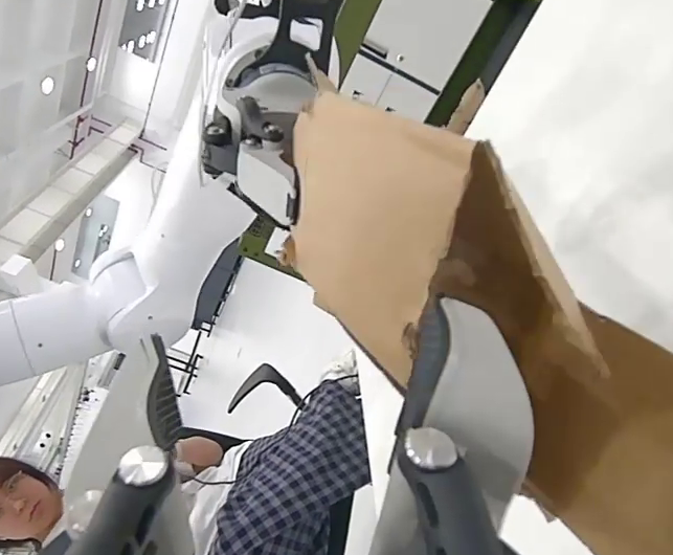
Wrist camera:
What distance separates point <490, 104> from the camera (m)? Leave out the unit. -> 0.572
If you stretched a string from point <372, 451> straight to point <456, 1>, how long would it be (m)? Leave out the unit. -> 0.932
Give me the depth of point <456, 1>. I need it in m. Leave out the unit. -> 1.065
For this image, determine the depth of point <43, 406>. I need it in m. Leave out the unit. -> 4.970
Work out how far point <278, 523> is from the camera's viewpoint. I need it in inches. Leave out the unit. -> 26.9
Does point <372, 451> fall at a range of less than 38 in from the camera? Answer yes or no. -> yes
